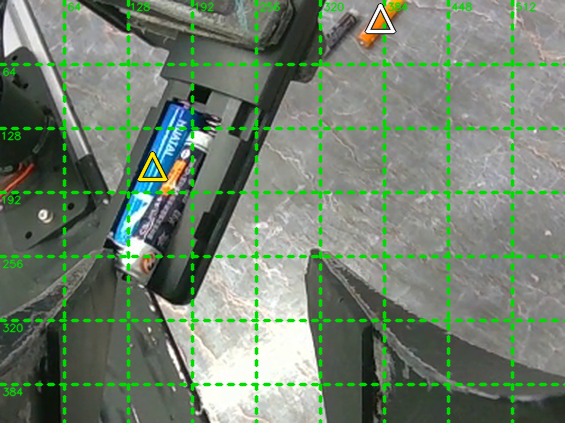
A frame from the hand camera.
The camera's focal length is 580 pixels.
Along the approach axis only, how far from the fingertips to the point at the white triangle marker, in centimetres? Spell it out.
twenty-six centimetres

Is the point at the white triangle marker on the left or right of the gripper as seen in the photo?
right

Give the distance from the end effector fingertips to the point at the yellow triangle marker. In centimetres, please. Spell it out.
three centimetres

